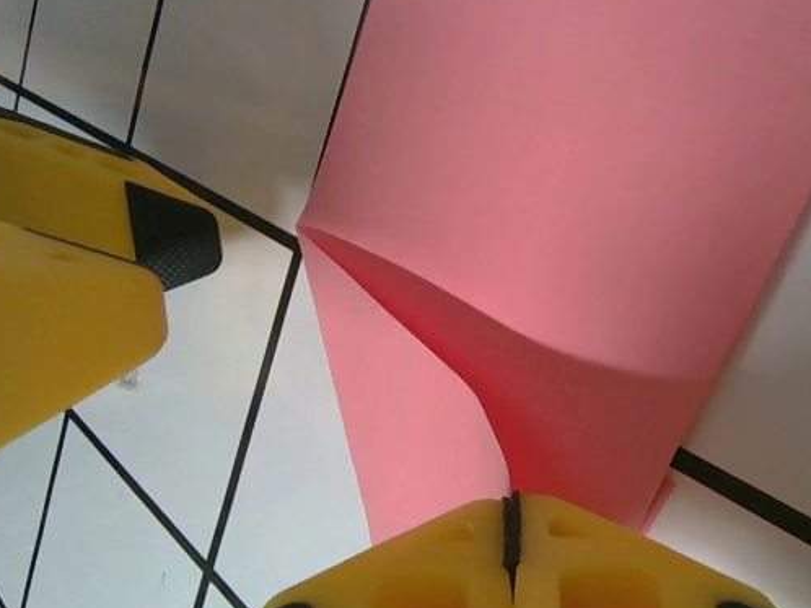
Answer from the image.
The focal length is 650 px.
side offset the paper @ column 600, row 103 (cm; positive means right): +1.7
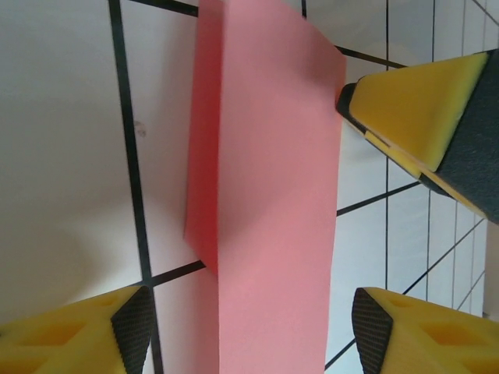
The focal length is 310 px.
side offset the paper @ column 269, row 74 (cm; positive means right): +0.8
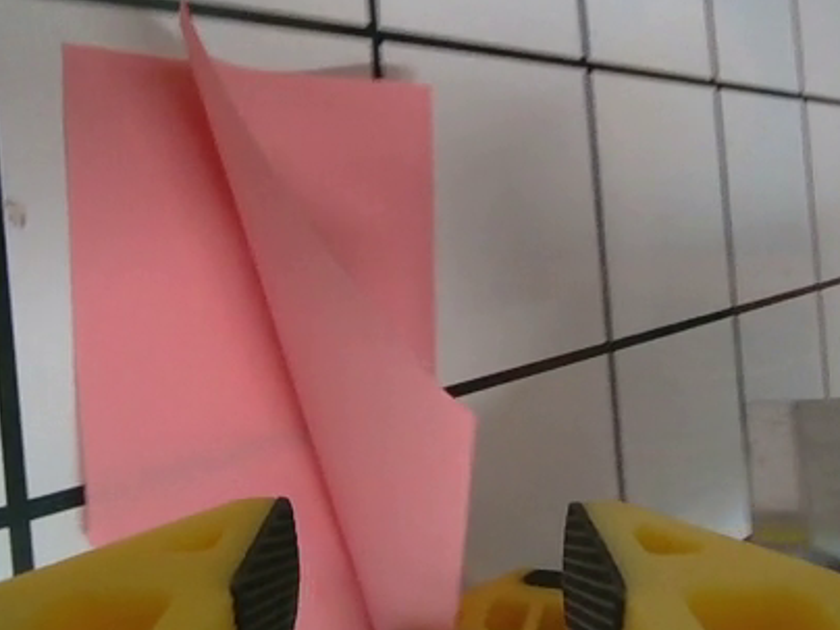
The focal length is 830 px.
side offset the paper @ column 252, row 290 (cm; positive means right): -4.0
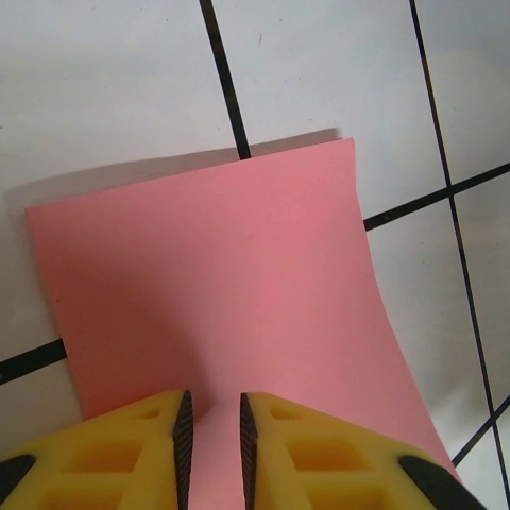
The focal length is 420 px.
side offset the paper @ column 219, row 282 (cm; positive means right): +0.1
